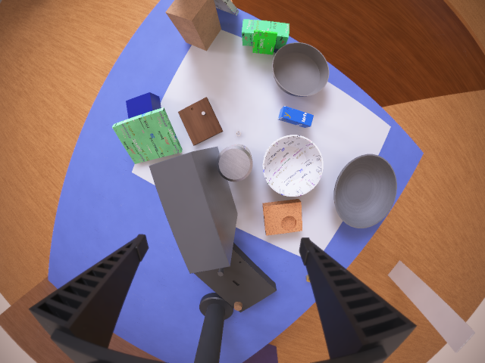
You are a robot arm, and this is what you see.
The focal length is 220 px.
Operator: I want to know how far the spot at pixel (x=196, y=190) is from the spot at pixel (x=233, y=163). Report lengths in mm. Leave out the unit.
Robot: 86
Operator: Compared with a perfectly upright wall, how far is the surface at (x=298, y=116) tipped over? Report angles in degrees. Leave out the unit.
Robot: 89
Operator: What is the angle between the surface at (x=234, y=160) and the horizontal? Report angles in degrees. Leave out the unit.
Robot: 0
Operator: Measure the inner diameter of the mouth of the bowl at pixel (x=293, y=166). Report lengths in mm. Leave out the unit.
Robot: 112
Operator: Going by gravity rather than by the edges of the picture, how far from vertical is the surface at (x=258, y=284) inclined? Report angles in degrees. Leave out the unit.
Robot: 90
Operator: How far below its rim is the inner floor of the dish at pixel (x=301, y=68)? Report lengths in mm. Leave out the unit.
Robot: 36
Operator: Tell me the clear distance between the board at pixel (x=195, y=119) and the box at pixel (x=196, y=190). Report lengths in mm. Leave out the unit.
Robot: 15
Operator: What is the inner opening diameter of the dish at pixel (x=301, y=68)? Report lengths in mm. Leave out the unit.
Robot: 110
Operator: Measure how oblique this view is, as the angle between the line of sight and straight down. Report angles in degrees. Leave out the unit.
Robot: 11
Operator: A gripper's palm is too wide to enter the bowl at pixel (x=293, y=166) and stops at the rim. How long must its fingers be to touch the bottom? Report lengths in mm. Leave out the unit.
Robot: 41
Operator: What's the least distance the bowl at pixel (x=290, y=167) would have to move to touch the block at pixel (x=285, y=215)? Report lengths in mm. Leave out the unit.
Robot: 21
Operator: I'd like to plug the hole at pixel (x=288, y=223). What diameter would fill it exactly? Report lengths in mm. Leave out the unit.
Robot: 33
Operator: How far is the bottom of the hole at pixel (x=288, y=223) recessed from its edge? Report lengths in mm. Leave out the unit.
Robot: 8
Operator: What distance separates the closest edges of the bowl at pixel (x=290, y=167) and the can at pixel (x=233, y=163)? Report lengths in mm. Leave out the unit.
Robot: 21
